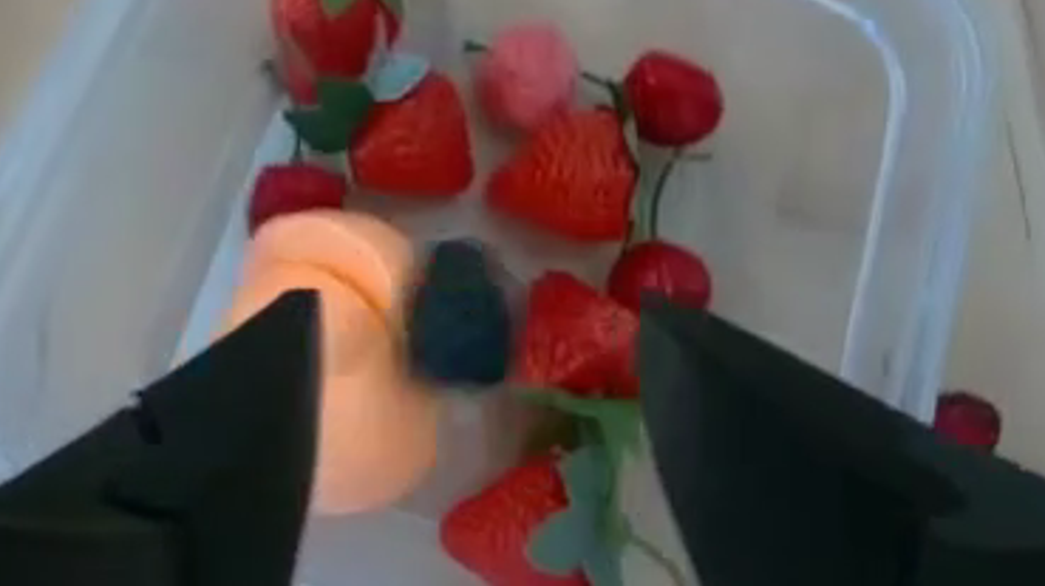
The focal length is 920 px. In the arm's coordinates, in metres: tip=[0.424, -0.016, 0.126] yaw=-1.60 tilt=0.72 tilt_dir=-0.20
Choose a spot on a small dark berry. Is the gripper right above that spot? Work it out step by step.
Small dark berry: pixel (463, 309)
Spot straight below the gripper: (407, 395)
Offset right in the image ≈ 0.012 m
Offset up in the image ≈ 0.016 m
Image right, in the arm's axes = (cos(yaw), sin(yaw)) = (cos(-1.60), sin(-1.60)) = (-0.029, -1.000)
Image up, in the arm's axes = (-sin(yaw), cos(yaw)) = (1.000, -0.029)
Move = offset right × image right + offset up × image up = 0.012 × (-0.029, -1.000) + 0.016 × (1.000, -0.029) = (0.016, -0.012) m
New position = tip + move = (0.424, -0.016) + (0.016, -0.012) = (0.440, -0.028) m
Distance to move = √(0.016² + (-0.012)²) = 0.02000 m
Lined up (within 0.02 m)? 0.02000 ≥ 0.02, so no
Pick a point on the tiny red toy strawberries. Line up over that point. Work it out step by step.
Tiny red toy strawberries: pixel (567, 182)
Spot straight below the gripper: (407, 395)
Offset right in the image ≈ 0.044 m
Offset up in the image ≈ 0.054 m
Image right, in the arm's axes = (cos(yaw), sin(yaw)) = (cos(-1.60), sin(-1.60)) = (-0.029, -1.000)
Image up, in the arm's axes = (-sin(yaw), cos(yaw)) = (1.000, -0.029)
Move = offset right × image right + offset up × image up = 0.044 × (-0.029, -1.000) + 0.054 × (1.000, -0.029) = (0.053, -0.046) m
New position = tip + move = (0.424, -0.016) + (0.053, -0.046) = (0.477, -0.062) m
Distance to move = √(0.053² + (-0.046)²) = 0.070 m
Already lined up (within 0.02 m)? 0.070 ≥ 0.02, so no
